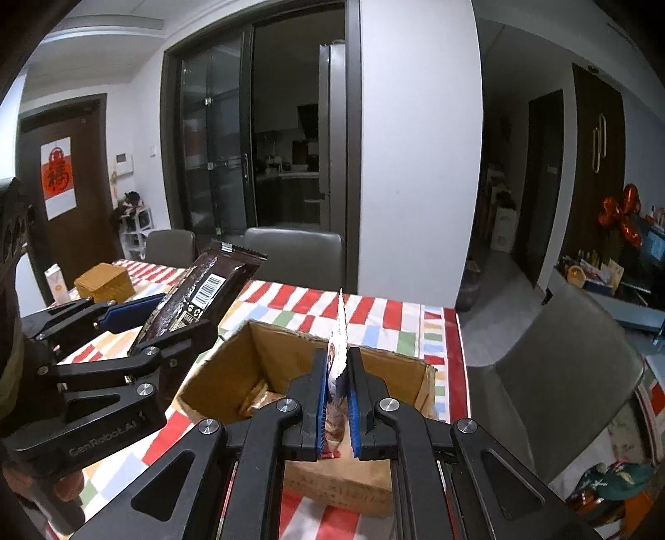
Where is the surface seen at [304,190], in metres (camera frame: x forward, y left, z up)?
(3.343, 0.439, 1.308)

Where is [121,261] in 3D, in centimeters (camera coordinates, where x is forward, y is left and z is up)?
(92.7, 105.5, 12.3)

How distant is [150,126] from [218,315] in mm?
2304

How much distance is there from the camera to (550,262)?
1796 mm

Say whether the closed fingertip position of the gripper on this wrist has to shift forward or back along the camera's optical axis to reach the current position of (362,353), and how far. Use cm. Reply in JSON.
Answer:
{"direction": "forward", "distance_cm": 14.1}

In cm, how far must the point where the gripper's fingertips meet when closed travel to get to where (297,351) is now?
18.3

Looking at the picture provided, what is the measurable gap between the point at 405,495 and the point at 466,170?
1.309m

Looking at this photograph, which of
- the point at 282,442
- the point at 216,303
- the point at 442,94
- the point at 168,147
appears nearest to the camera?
the point at 282,442

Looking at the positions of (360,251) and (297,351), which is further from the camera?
(360,251)

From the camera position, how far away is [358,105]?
102.9cm

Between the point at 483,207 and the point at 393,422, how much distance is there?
12.551 feet

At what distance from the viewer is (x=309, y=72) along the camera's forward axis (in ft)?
8.457

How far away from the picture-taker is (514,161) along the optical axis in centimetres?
249.7

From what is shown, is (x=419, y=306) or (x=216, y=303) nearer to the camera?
(x=216, y=303)

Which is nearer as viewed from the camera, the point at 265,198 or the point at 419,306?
the point at 419,306

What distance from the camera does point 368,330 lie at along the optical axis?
53.0cm

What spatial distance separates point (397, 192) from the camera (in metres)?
1.192

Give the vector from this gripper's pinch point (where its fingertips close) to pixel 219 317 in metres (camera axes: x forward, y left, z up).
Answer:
(0.014, 0.072, 0.017)

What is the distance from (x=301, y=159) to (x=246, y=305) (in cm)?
341.7

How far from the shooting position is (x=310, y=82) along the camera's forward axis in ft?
8.715

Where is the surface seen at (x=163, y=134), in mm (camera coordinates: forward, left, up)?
(1374, 1329, 1161)

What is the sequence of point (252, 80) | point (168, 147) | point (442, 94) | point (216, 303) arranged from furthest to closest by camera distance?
point (168, 147) → point (252, 80) → point (442, 94) → point (216, 303)

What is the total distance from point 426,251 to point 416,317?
32.83 inches

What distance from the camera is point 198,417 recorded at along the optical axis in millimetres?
186

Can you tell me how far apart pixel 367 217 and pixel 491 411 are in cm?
106.5

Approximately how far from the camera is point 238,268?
153mm

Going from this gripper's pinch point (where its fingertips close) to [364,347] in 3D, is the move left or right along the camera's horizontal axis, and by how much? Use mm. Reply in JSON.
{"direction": "right", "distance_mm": 30}
